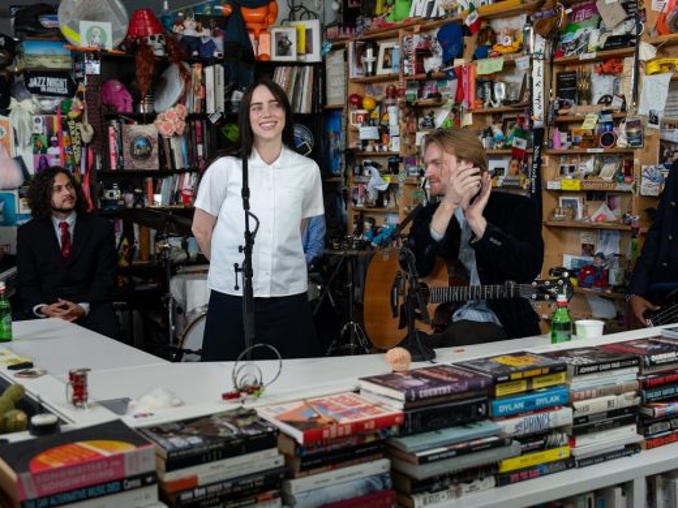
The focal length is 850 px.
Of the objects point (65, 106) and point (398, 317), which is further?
point (65, 106)

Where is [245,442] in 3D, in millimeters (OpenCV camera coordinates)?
(-173, 351, 1578)

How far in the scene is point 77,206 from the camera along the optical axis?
4715 mm

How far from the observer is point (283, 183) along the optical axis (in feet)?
10.2

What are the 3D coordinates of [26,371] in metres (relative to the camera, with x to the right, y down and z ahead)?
(-0.82, 0.31, 2.23)

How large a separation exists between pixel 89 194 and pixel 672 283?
4.14 metres

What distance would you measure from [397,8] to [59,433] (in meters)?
5.63

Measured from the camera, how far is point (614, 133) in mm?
4975

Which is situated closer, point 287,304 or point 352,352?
point 287,304

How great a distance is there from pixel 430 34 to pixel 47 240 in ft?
10.8

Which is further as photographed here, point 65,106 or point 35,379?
point 65,106

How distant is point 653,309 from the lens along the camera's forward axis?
11.9 ft

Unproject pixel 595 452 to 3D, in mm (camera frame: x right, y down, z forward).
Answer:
(635, 493, 2098)

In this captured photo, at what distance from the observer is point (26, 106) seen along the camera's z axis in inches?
230

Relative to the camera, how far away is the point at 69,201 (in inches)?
181

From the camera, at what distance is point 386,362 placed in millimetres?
2410

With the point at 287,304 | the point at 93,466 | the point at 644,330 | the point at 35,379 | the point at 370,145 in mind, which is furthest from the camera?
the point at 370,145

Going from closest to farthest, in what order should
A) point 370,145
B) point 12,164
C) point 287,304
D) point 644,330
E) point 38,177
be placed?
point 644,330 → point 287,304 → point 38,177 → point 12,164 → point 370,145

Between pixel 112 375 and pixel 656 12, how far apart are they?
372cm

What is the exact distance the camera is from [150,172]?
6536 mm

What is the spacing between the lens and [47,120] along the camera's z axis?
5932 mm

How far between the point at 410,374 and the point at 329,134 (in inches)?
218

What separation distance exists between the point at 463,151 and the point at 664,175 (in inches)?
80.4
